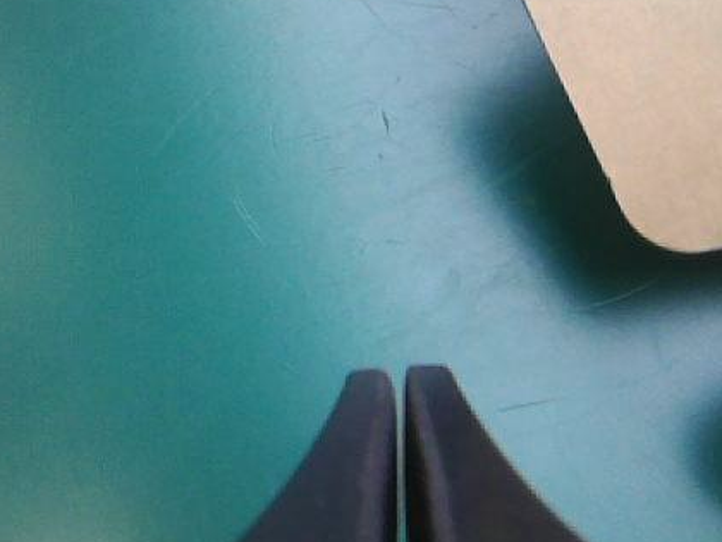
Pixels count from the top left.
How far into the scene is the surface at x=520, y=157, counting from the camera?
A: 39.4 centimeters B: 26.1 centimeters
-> B
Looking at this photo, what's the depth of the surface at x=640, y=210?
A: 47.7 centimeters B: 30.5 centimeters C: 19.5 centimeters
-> C
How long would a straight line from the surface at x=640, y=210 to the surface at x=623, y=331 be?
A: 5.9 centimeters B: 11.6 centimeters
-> A
